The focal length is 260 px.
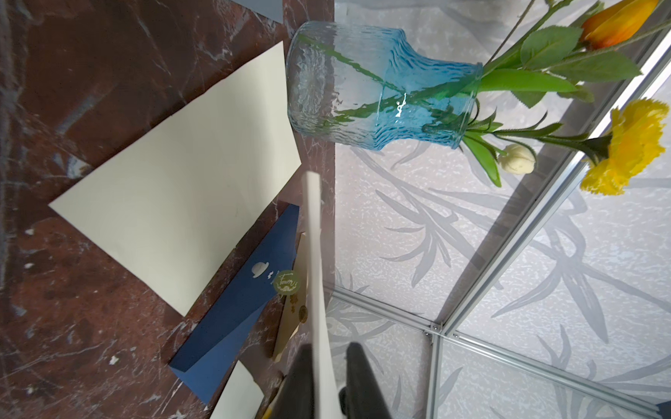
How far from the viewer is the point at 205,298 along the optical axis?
24.6 centimetres

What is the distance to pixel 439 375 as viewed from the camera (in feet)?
2.567

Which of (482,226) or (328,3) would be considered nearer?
(328,3)

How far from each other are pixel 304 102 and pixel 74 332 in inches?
10.32

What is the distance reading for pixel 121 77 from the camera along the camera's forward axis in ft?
0.444

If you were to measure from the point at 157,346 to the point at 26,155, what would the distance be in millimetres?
157

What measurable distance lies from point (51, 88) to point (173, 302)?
0.508 feet

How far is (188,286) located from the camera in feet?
0.722

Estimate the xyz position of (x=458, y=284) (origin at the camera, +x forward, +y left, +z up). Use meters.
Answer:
(0.716, -0.339, -0.195)

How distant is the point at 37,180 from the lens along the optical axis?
0.114m

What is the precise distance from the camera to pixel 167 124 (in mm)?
164

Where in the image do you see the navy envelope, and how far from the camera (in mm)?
(243, 296), 267 mm

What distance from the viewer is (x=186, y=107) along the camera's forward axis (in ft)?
0.569

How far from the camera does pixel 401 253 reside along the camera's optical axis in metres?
0.718

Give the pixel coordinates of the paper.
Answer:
[314, 260]

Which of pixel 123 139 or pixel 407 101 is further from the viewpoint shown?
pixel 407 101

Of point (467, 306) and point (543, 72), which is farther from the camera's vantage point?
point (467, 306)

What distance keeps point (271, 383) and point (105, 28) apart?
543 mm

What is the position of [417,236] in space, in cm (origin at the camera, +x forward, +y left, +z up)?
(65.6, -20.8, -6.4)
